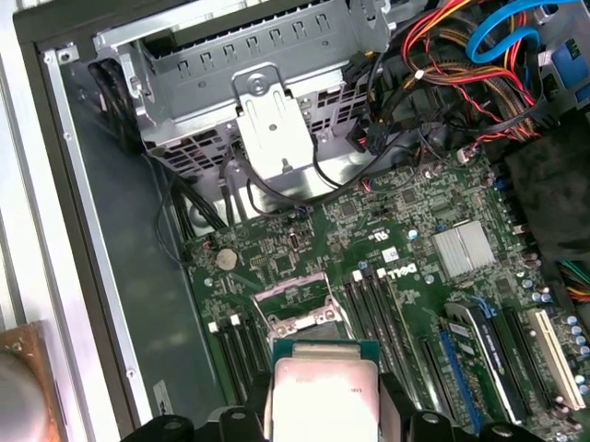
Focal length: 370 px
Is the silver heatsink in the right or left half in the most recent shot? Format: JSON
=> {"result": "right"}
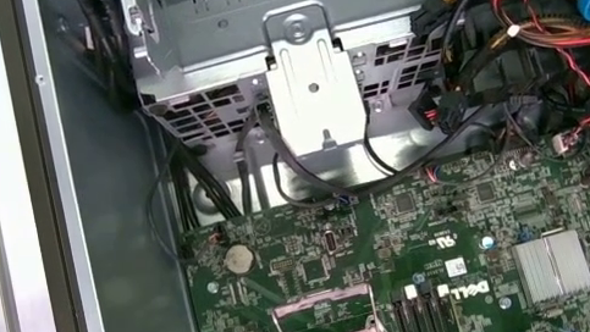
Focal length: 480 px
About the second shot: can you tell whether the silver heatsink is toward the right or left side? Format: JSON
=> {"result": "right"}
